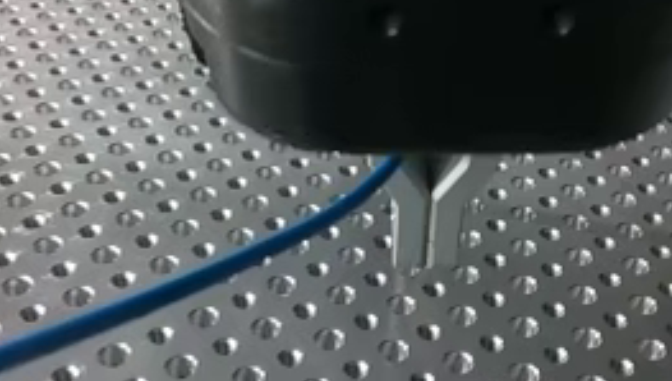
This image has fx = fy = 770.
> For this image, is the camera closer to point (93, 141) or not, when compared with point (430, 285)? (yes/no)
No.
> Next, the distance between point (144, 228) and point (52, 315). Give it in mm. Answer in a sentence.
The 3D distance between point (144, 228) and point (52, 315) comes to 47 mm.
> Distance of point (624, 203) relative to point (430, 285)? Give it in mm. Answer in a sentence.
The distance separating point (430, 285) and point (624, 203) is roughly 98 mm.
> Point (256, 292): more than 420 mm from the lens or not? (yes/no)
No.
> What distance is point (473, 249) from the camera at? Give it in mm. Answer in a sentence.
Looking through the camera, point (473, 249) is about 276 mm away.
